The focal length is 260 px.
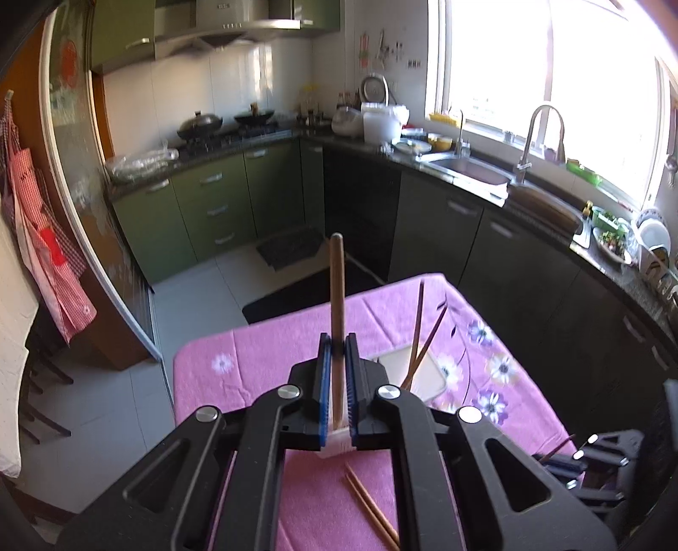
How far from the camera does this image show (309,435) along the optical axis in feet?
0.213

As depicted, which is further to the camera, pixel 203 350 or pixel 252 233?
pixel 252 233

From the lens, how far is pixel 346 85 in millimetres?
1580

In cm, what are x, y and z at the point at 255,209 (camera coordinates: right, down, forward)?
(-55.2, -47.2, 169.0)

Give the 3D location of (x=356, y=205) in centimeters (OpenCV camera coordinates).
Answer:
(11.0, -39.9, 139.5)

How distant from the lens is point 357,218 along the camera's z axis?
144.2cm

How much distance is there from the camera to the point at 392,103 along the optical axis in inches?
56.60

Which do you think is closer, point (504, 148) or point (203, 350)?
point (203, 350)

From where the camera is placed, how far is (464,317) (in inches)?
18.69

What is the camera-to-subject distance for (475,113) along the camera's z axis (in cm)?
115.8

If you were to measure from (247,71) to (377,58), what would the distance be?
99.9 cm

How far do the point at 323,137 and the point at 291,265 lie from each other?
0.864 meters

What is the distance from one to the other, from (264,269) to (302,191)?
2.081 feet

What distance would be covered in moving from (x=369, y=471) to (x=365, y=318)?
277mm

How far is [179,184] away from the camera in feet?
4.144

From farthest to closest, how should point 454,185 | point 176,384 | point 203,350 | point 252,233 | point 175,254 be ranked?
1. point 252,233
2. point 175,254
3. point 454,185
4. point 203,350
5. point 176,384

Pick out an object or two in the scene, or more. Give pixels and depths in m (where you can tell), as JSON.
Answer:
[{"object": "sink", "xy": [470, 170], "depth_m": 1.095}, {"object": "light wooden chopstick", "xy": [337, 288]}]

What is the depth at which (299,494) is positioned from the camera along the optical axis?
252mm
